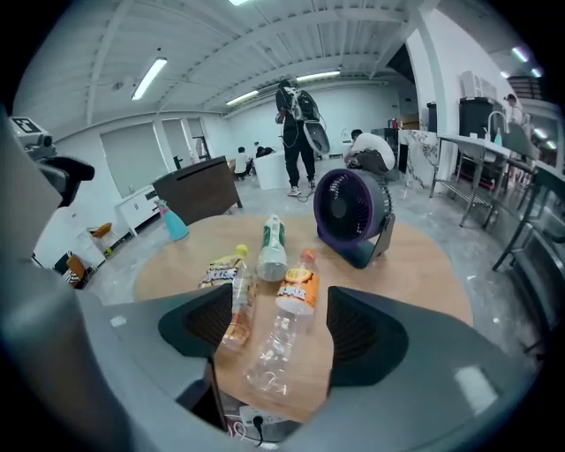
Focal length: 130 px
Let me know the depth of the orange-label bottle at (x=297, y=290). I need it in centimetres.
Roughly 17.8cm.
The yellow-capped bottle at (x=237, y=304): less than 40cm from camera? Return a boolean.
true
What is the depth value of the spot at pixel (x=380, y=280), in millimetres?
208mm, roughly.
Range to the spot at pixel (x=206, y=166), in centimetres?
The depth is 125.6cm.
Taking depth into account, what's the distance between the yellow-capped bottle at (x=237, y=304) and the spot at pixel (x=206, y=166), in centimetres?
I get 148.1cm.
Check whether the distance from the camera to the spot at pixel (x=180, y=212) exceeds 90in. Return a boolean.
false
